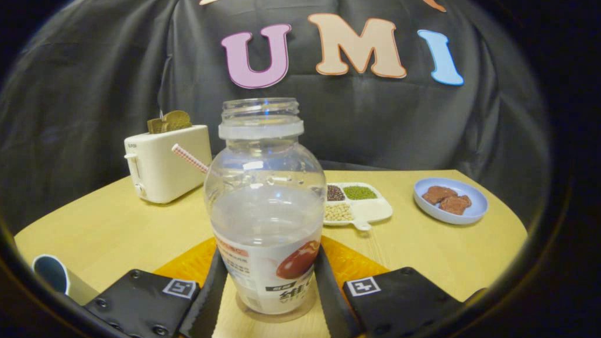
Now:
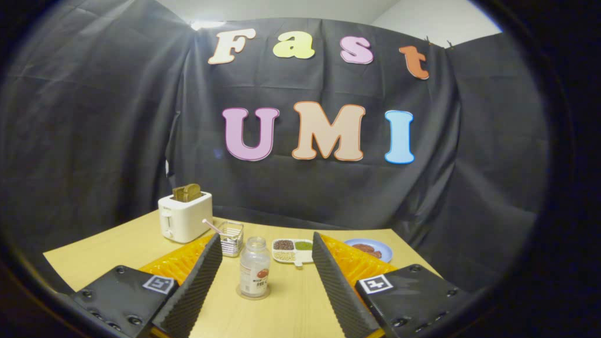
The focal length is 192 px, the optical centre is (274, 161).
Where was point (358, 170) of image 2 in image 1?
[404, 90]
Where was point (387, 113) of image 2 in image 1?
[420, 32]
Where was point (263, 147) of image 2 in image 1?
[276, 68]
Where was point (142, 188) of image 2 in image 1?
hidden
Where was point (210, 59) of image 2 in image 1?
[201, 1]
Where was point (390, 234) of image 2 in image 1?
[462, 176]
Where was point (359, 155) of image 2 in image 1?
[402, 72]
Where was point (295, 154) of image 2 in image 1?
[321, 69]
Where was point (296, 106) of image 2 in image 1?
[311, 18]
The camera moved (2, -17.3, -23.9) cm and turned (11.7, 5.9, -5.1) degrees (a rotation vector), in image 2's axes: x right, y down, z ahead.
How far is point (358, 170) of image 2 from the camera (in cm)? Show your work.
Match in image 1: (404, 90)
Lens distortion: too large to triangulate
Depth ≈ 81.4 cm
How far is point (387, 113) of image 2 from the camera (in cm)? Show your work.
Match in image 1: (420, 32)
Lens distortion: too large to triangulate
Depth ≈ 77.5 cm
